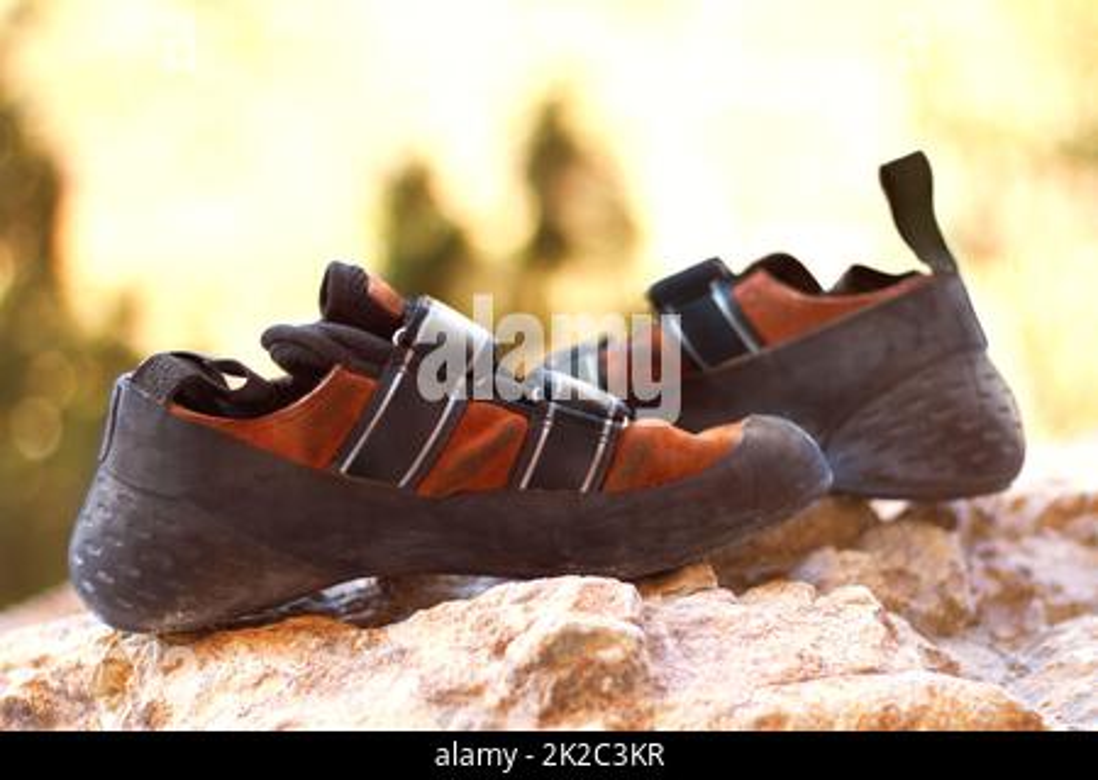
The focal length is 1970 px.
Q: Is the heel pull loop at pixel (x=916, y=210) located more distant from the camera compared to the shoe heel at pixel (x=167, y=539)? (yes/no)
A: yes
Q: is the orange suede upper at pixel (x=469, y=442) further away than 0.34 metres from cam
(yes/no)
A: yes
Q: I need to know which is nearer the camera, the spot at (x=747, y=564) or the climbing shoe at pixel (x=401, y=469).
A: climbing shoe at pixel (x=401, y=469)
